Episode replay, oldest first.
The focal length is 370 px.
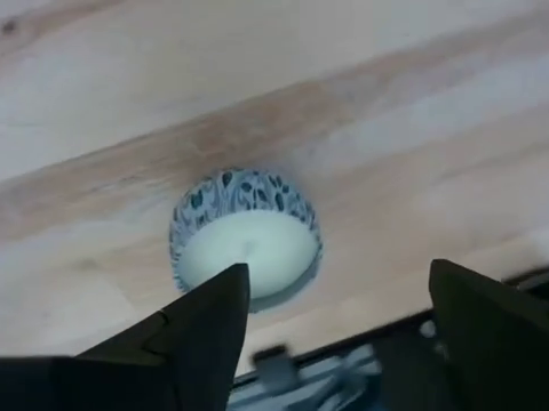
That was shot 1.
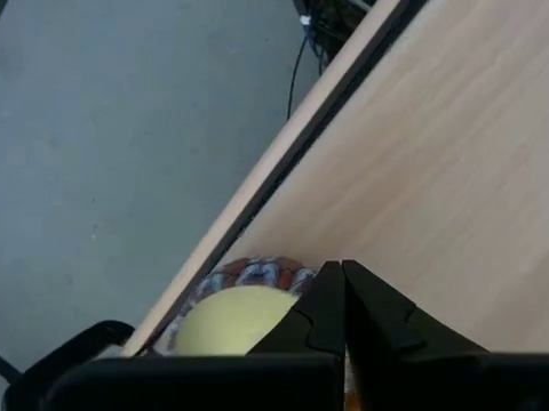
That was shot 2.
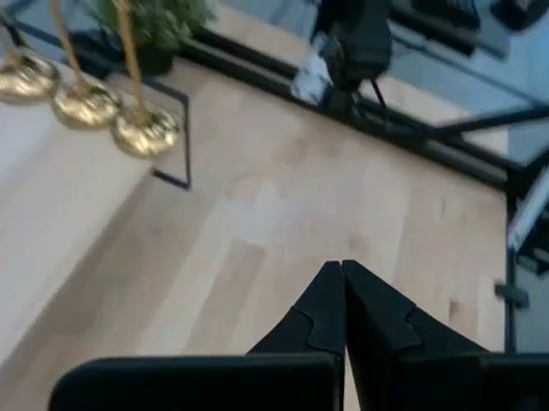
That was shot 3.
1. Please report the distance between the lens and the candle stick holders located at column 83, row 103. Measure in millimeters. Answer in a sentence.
Looking through the camera, the candle stick holders located at column 83, row 103 are about 393 mm away.
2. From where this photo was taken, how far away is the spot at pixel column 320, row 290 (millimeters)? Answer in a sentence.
Measured from the camera, the spot at pixel column 320, row 290 is 83 mm away.
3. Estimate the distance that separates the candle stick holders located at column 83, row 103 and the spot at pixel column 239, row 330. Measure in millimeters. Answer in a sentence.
The segment joining the candle stick holders located at column 83, row 103 and the spot at pixel column 239, row 330 has a length of 310 mm.
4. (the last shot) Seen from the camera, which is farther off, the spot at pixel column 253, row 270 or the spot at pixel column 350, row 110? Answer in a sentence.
Ranking the spot at pixel column 253, row 270 and the spot at pixel column 350, row 110 by depth, the farther comes out as the spot at pixel column 350, row 110.
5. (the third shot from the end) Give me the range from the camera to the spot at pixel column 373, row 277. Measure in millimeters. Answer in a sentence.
The picture puts the spot at pixel column 373, row 277 at a depth of 228 mm.
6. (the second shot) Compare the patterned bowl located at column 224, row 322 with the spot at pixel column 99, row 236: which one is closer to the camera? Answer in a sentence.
The nearer to the camera, of the patterned bowl located at column 224, row 322 and the spot at pixel column 99, row 236, is the patterned bowl located at column 224, row 322.
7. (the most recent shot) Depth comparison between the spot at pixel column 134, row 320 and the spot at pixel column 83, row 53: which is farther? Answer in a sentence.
Depth comparison of the spot at pixel column 134, row 320 and the spot at pixel column 83, row 53: the farther is the spot at pixel column 83, row 53.
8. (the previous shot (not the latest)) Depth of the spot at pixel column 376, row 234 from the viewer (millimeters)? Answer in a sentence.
The picture puts the spot at pixel column 376, row 234 at a depth of 131 mm.
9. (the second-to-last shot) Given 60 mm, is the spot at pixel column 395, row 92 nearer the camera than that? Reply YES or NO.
NO
